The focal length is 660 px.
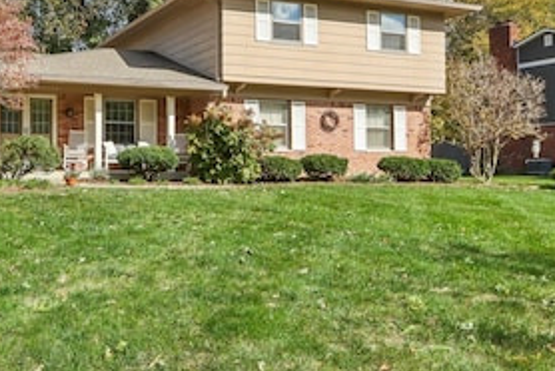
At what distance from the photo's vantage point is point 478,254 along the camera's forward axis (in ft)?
23.2

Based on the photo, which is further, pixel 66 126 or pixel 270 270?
pixel 66 126

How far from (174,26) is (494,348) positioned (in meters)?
16.5

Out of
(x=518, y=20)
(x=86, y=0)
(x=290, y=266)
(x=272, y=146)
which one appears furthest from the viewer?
(x=518, y=20)

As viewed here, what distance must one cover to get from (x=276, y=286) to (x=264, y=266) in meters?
0.63

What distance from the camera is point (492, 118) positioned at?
19806 mm

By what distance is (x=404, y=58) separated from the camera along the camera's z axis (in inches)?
779

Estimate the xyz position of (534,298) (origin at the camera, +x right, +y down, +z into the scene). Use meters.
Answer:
(1.88, 0.82, 5.61)

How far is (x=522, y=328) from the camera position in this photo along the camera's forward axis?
4.90 meters

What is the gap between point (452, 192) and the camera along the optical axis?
1339cm

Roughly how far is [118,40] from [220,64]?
306 inches

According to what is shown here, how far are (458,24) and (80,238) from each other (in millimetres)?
37169

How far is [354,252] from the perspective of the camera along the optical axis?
6.76 metres

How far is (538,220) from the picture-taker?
9687 mm

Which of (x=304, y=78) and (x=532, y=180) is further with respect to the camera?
(x=532, y=180)

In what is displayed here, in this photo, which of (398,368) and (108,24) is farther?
(108,24)

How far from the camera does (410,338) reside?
180 inches

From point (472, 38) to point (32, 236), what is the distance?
34941 mm

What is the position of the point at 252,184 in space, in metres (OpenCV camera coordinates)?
(-0.59, -0.04, 14.64)

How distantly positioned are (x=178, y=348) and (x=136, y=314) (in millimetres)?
649

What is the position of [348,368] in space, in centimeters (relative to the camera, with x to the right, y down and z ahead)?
(37, 103, 409)

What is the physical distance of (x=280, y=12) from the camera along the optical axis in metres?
17.7

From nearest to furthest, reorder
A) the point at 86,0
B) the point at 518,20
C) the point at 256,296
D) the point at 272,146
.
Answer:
the point at 256,296 → the point at 272,146 → the point at 86,0 → the point at 518,20
